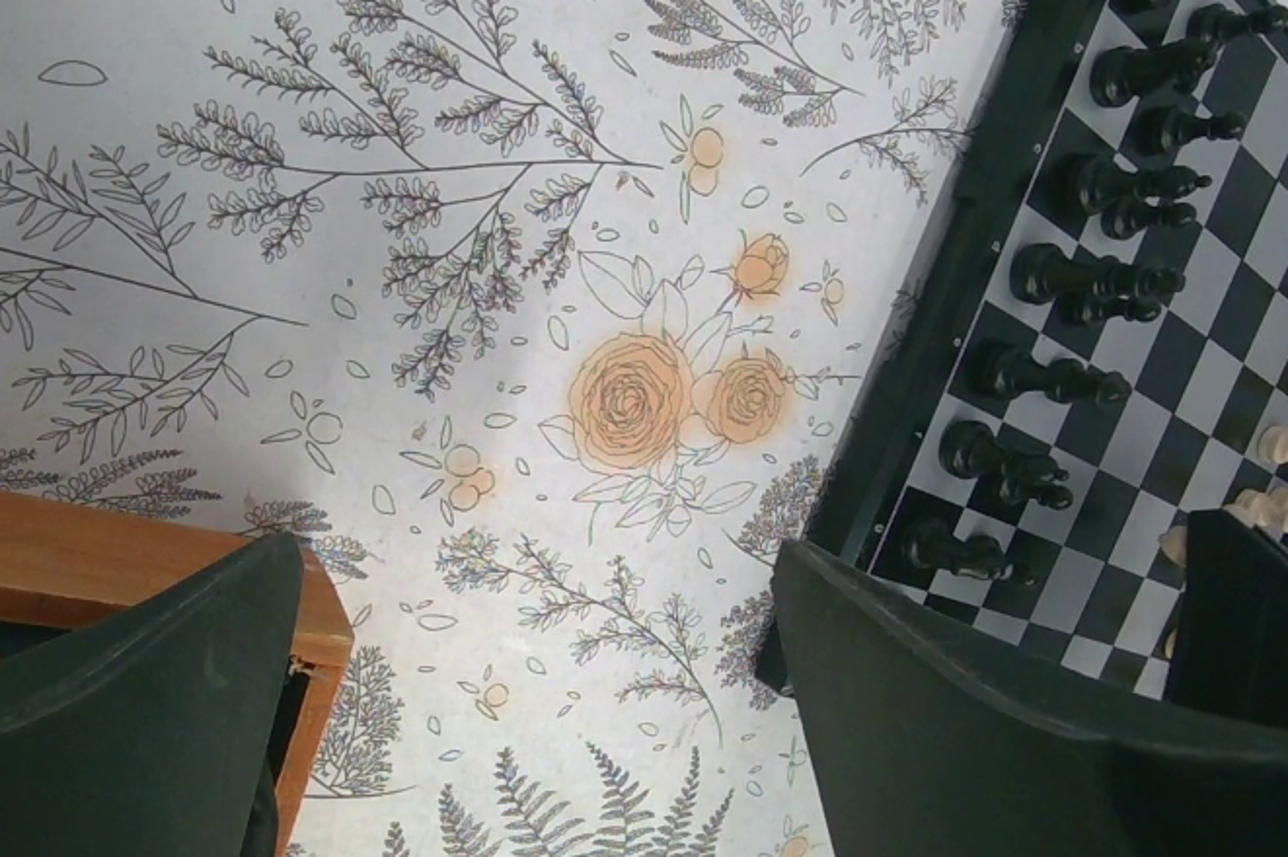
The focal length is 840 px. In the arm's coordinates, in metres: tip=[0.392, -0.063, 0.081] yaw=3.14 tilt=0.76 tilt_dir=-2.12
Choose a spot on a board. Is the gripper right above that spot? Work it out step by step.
Board: pixel (1158, 454)
Going straight down, the gripper lands at: (415, 460)
Offset right in the picture ~ 0.294 m
Offset up in the picture ~ -0.027 m
Picture right, in the arm's axes = (cos(yaw), sin(yaw)) = (cos(3.14), sin(3.14)) = (-1.000, 0.002)
Picture up, in the arm's axes = (-sin(yaw), cos(yaw)) = (-0.002, -1.000)
Move = offset right * picture right + offset up * picture up = 0.294 * (-1.000, 0.002) + (-0.027) * (-0.002, -1.000) = (-0.294, 0.028) m
Goal = tip + move = (0.392, -0.063) + (-0.294, 0.028) = (0.098, -0.035) m
Distance to move = sqrt((-0.294)**2 + 0.028**2) = 0.295 m
Lined up (within 0.02 m)? 0.295 >= 0.02, so no
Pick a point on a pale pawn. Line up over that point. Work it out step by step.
Pale pawn: pixel (1285, 445)
Going straight down, the gripper lands at: (415, 460)
Offset right in the picture ~ 0.369 m
Offset up in the picture ~ -0.029 m
Picture right, in the arm's axes = (cos(yaw), sin(yaw)) = (cos(3.14), sin(3.14)) = (-1.000, 0.002)
Picture up, in the arm's axes = (-sin(yaw), cos(yaw)) = (-0.002, -1.000)
Move = offset right * picture right + offset up * picture up = 0.369 * (-1.000, 0.002) + (-0.029) * (-0.002, -1.000) = (-0.369, 0.030) m
Goal = tip + move = (0.392, -0.063) + (-0.369, 0.030) = (0.023, -0.033) m
Distance to move = sqrt((-0.369)**2 + 0.030**2) = 0.370 m
Lined up to begin with (within 0.02 m)? 0.370 >= 0.02, so no
